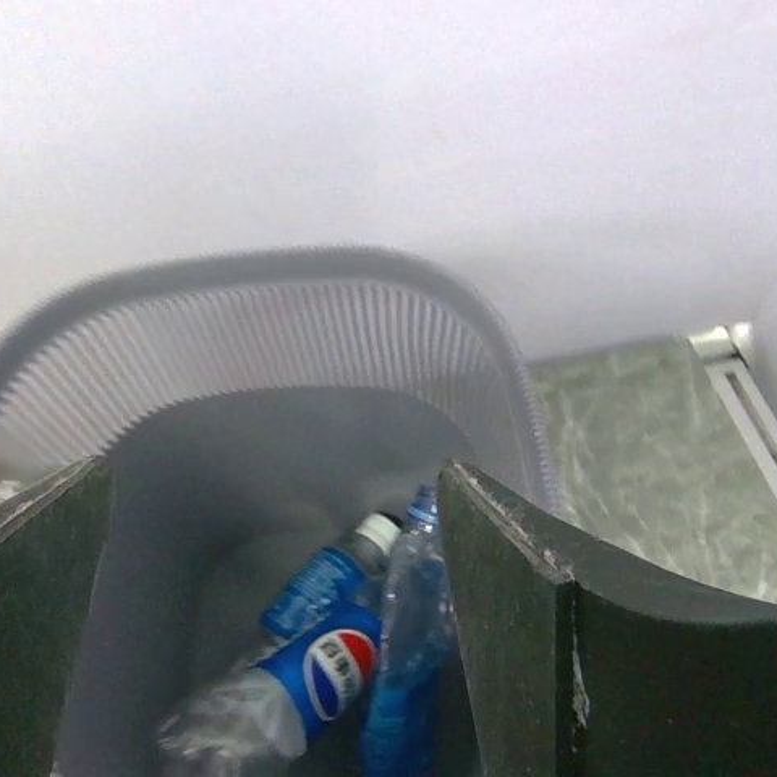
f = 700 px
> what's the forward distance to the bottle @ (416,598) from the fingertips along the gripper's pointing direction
Approx. 8.2 cm.
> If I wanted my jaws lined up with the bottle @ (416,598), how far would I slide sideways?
7.0 cm to the right to line up with the bottle @ (416,598).
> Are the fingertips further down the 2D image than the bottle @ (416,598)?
No.
